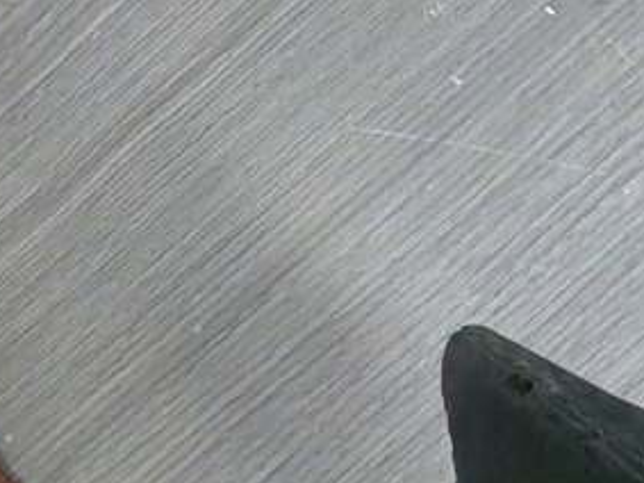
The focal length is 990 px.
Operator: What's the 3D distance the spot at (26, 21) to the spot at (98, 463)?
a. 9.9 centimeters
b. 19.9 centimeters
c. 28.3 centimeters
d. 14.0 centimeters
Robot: d
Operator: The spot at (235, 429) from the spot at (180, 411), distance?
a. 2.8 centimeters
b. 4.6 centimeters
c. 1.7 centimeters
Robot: c
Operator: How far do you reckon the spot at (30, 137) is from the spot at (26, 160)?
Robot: 0.7 centimeters
